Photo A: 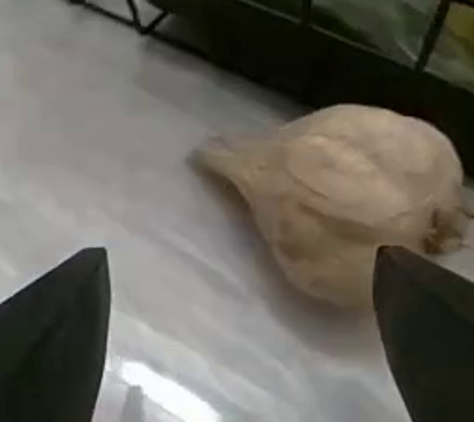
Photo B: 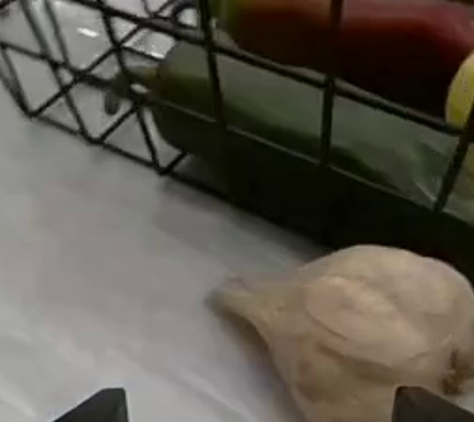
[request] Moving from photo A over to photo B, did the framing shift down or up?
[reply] Up.
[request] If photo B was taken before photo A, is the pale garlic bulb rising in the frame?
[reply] Yes.
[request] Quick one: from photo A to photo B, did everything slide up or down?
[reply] Down.
